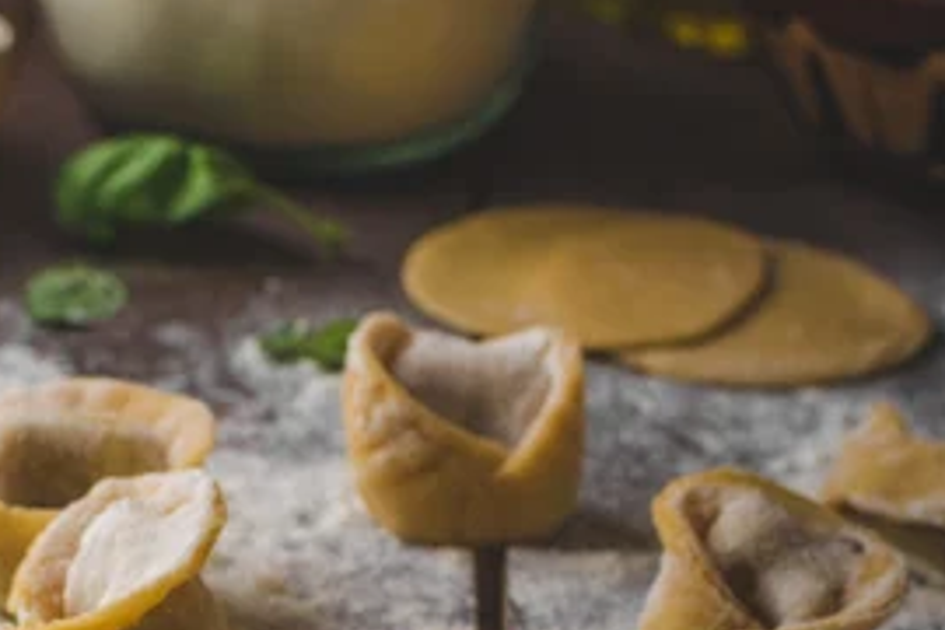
- the green basil leaf located at [166, 190] camera depth (meters): 0.647
- farther target (the surface at [330, 547], the surface at [845, 166]): surface at [845, 166]
- distance between the surface at [845, 166] and the green basil leaf located at [166, 190] (meters): 0.141
